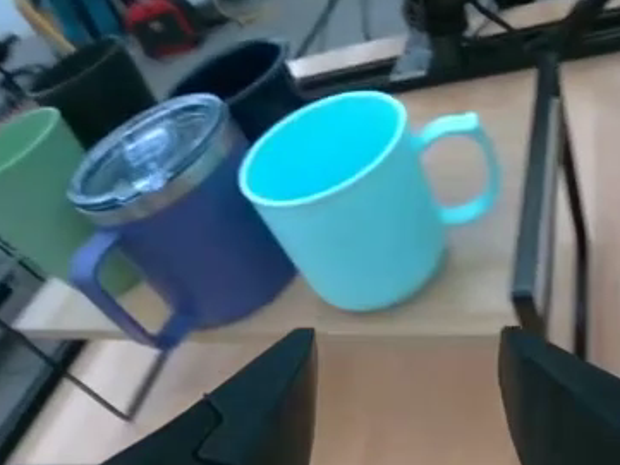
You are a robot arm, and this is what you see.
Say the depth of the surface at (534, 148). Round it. About 28 cm.
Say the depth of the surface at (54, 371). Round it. About 63 cm.
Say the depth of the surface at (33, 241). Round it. About 38 cm.
